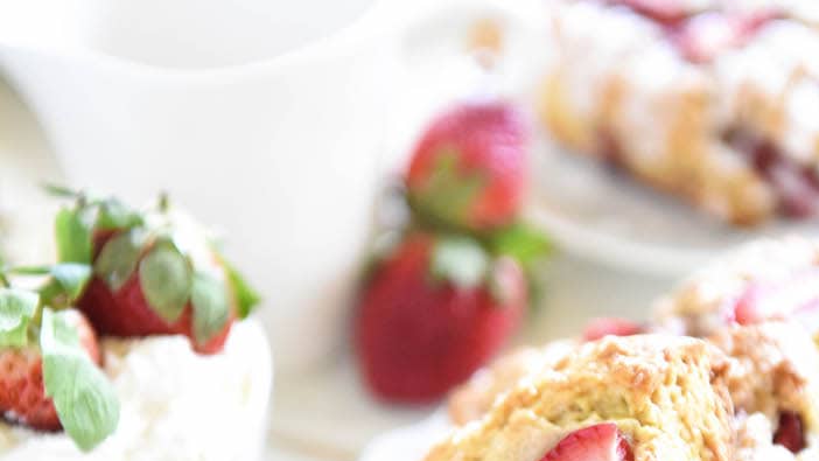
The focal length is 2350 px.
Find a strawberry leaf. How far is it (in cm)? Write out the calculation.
Location: (76, 384)
Edge pixels: (47, 311), (99, 442)
Size in pixels = √((99 − 47)² + (442 − 311)²) = 141 px
Actual size ≈ 2.6 cm
Depth = focal length × actual size / size in pixels = 2350 × 2.6 / 141 = 43.3 cm
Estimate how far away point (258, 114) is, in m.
0.511
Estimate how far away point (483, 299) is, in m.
0.555
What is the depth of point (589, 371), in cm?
41.4
